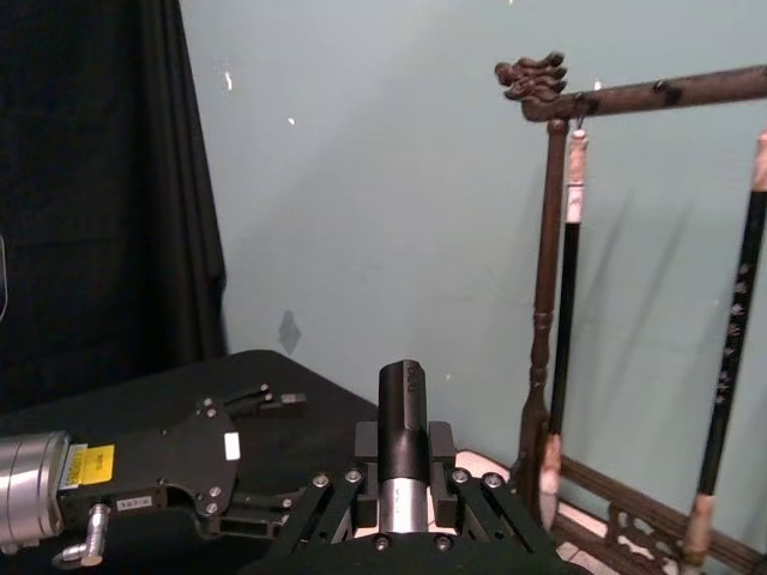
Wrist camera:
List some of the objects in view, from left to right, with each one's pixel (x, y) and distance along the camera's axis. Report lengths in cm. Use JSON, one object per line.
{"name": "black curtain", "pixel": [109, 229], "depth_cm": 83.1}
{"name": "black calligraphy brush", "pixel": [550, 472], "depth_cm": 30.3}
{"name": "black calligraphy brush", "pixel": [698, 534], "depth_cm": 24.3}

